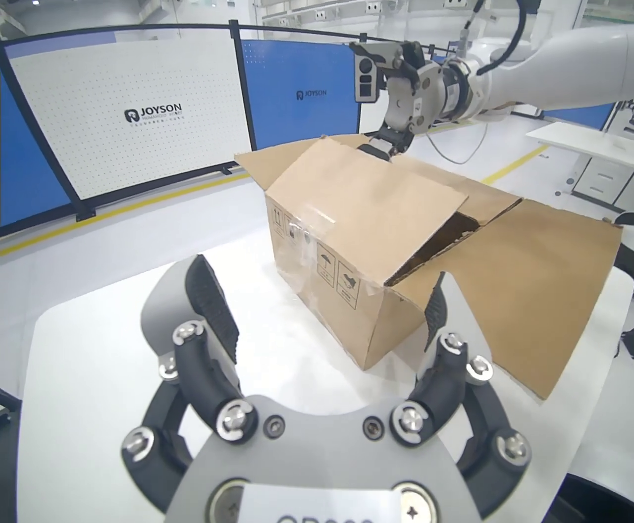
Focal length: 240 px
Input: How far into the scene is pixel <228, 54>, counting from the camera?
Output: 1.82 metres.
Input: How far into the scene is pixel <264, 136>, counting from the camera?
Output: 2.37 metres.
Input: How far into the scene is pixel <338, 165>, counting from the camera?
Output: 0.30 metres.
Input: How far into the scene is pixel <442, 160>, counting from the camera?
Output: 2.88 metres.
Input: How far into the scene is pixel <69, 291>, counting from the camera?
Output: 1.19 metres.
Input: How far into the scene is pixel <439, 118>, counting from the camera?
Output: 0.28 metres.
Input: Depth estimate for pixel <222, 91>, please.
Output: 1.94 metres.
